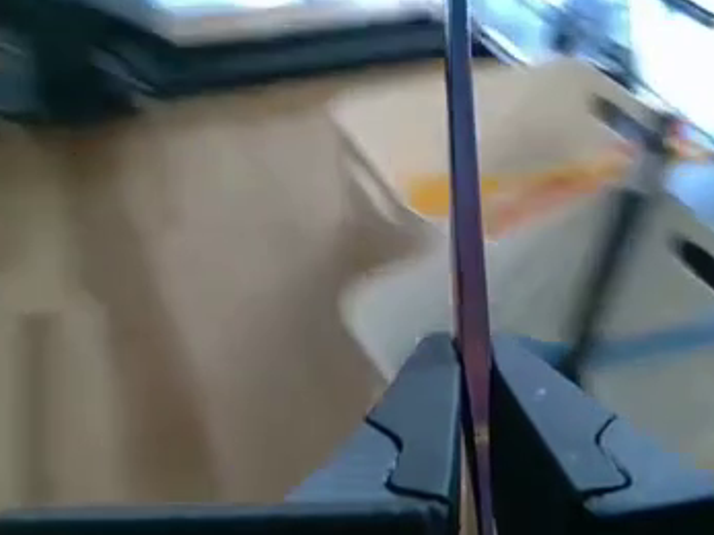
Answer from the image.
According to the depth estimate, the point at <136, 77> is 57.7 cm from the camera.
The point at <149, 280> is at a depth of 42.9 cm.
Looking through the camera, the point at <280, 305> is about 41.3 cm away.
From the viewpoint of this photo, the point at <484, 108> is 49.3 cm away.
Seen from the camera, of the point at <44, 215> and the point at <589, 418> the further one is the point at <44, 215>.
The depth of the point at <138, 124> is 56.0 cm.
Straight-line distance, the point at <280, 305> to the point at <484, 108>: 21.7 cm.
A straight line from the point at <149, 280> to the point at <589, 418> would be 38.8 cm long.
